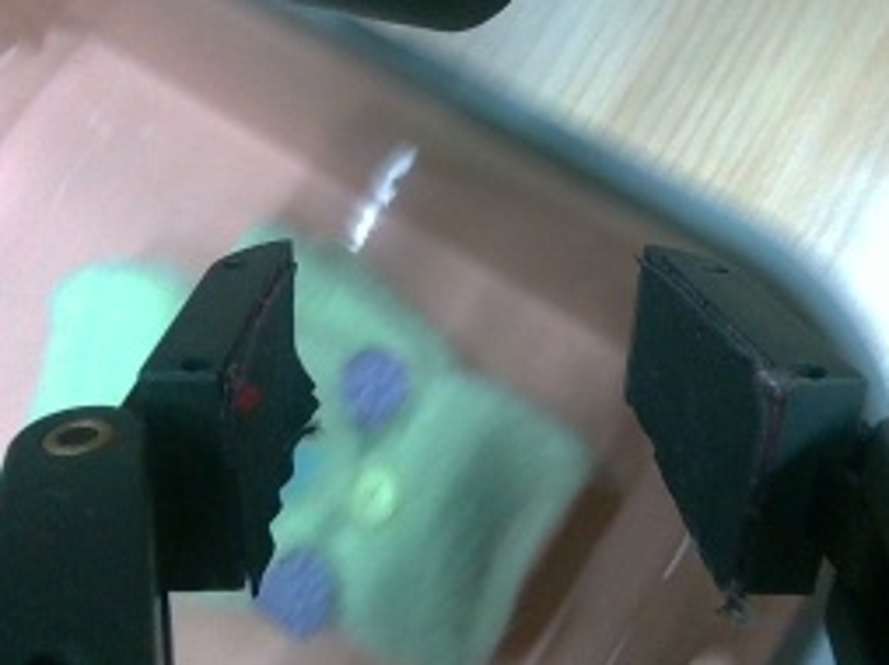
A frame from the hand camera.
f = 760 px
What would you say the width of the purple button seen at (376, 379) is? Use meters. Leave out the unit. 0.015
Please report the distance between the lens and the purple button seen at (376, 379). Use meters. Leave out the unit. 0.161
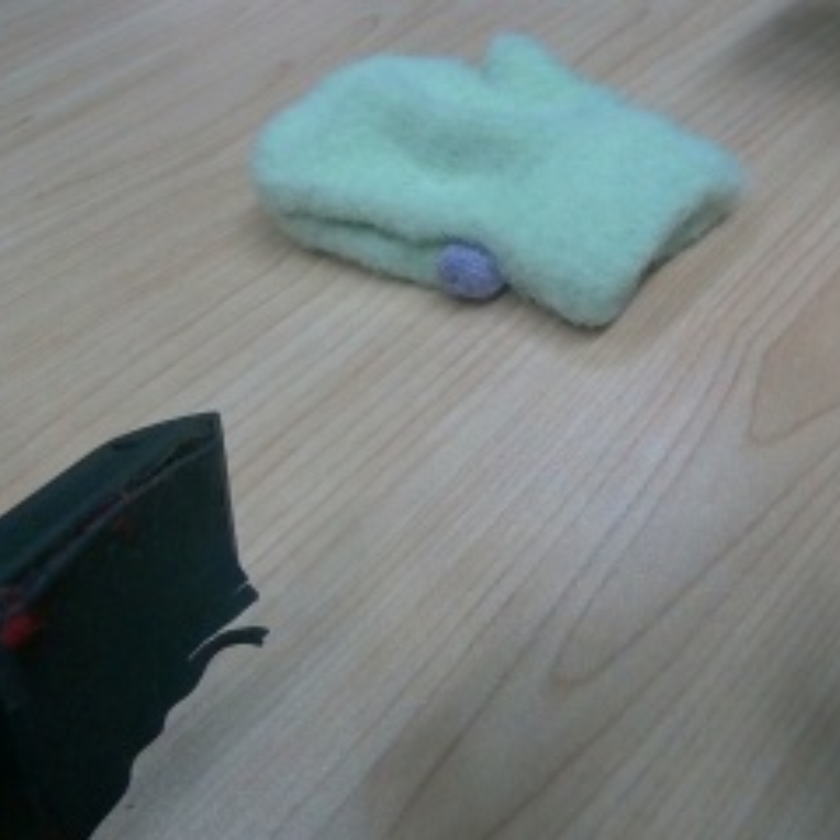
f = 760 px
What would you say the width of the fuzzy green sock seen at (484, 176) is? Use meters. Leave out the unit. 0.107
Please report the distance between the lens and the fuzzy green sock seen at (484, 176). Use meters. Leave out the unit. 0.180
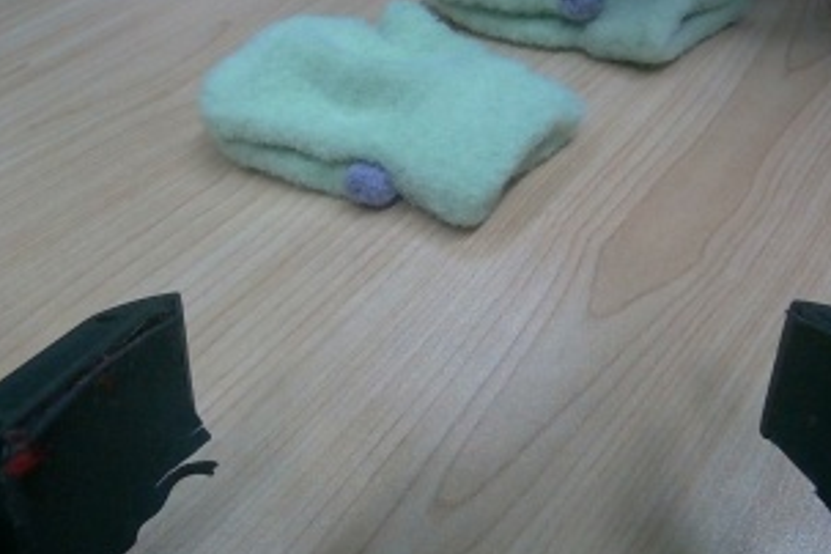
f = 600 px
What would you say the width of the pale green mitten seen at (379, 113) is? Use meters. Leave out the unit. 0.108
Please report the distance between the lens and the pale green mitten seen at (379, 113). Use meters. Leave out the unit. 0.180
